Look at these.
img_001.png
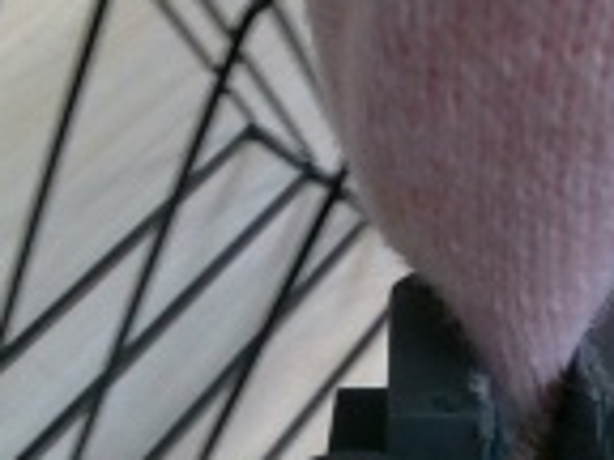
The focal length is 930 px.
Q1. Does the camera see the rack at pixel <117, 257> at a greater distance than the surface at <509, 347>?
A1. yes

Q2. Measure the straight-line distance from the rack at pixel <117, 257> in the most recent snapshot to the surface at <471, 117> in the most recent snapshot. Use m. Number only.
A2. 0.293

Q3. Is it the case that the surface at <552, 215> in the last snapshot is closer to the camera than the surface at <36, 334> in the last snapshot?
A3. yes

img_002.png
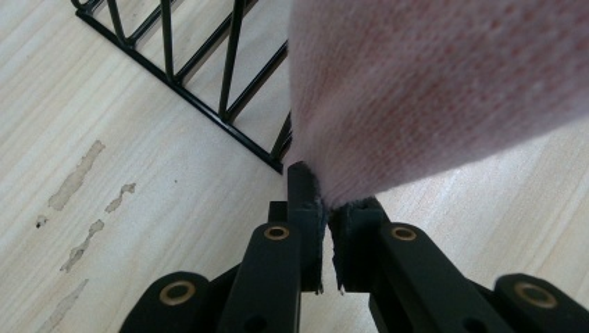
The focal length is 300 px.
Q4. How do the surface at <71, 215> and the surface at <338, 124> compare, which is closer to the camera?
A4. surface at <338, 124>

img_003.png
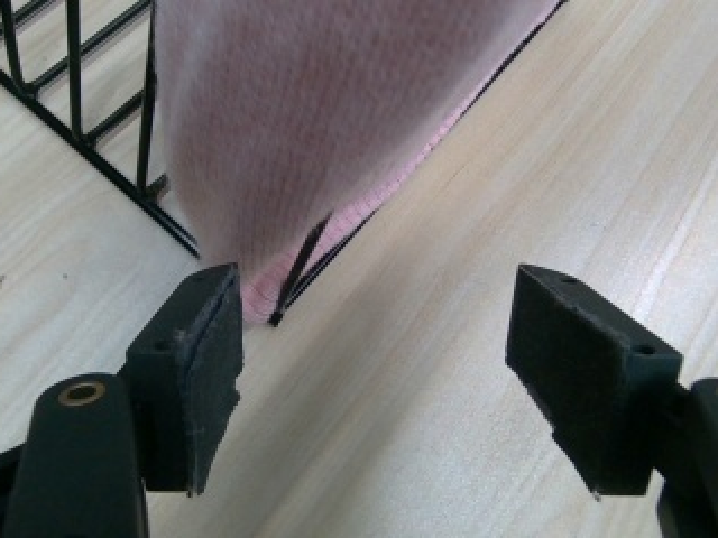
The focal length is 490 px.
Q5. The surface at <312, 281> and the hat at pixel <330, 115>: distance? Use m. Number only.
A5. 0.106

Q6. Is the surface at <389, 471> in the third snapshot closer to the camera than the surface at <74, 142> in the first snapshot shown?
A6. yes

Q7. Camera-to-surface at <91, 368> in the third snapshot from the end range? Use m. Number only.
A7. 0.335

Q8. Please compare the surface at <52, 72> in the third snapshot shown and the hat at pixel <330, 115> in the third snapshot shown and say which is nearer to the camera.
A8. hat at pixel <330, 115> in the third snapshot shown

